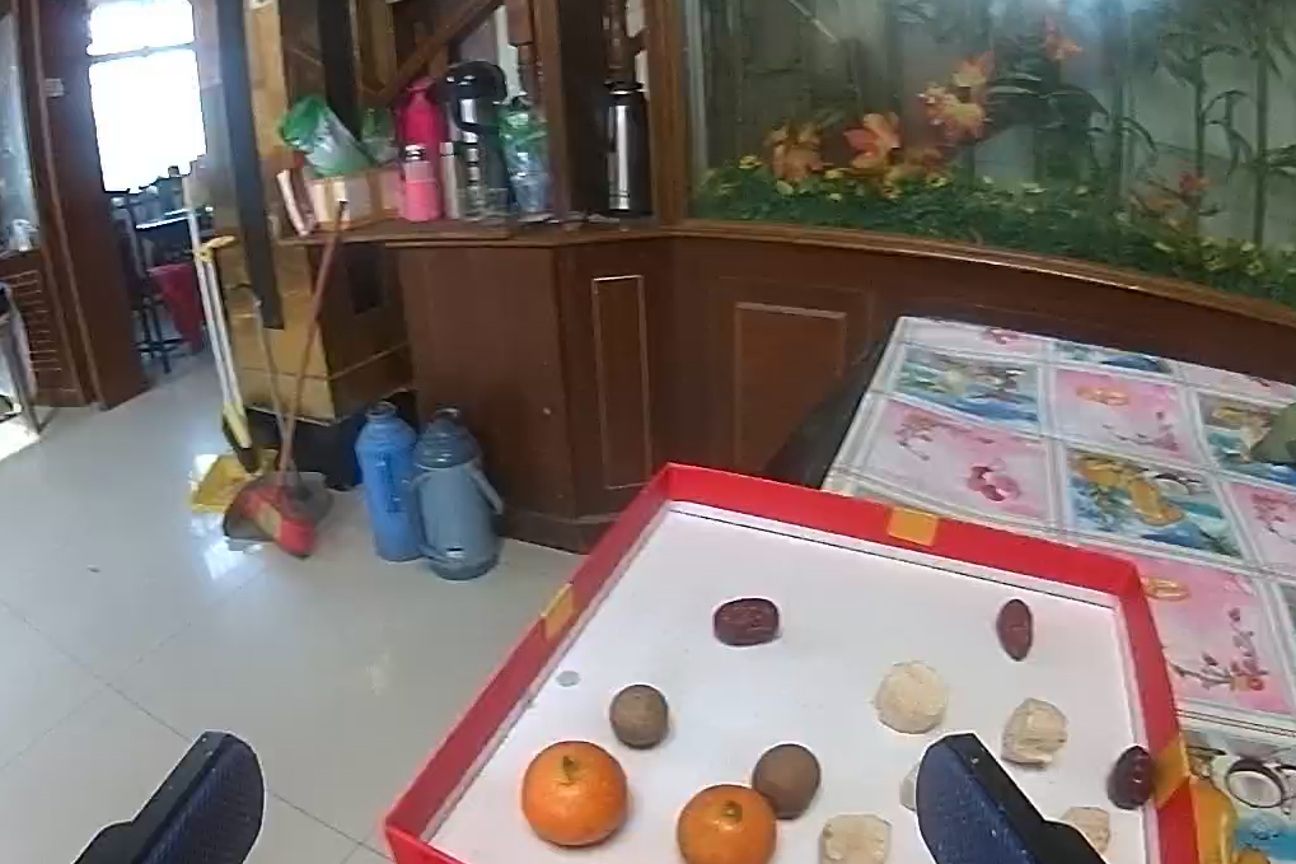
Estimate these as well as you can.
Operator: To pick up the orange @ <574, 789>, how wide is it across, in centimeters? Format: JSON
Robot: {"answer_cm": 3.4}
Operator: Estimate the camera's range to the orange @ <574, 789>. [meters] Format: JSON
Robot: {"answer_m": 0.236}
